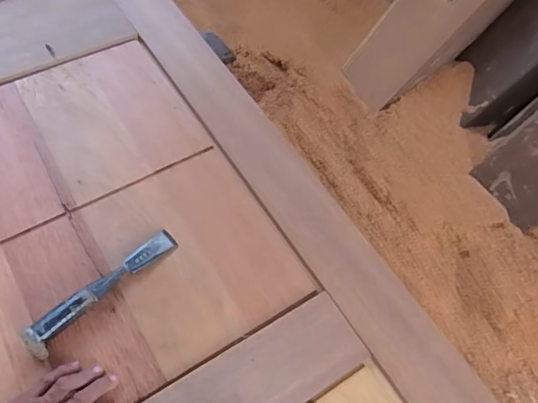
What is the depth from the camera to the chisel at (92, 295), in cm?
61.9
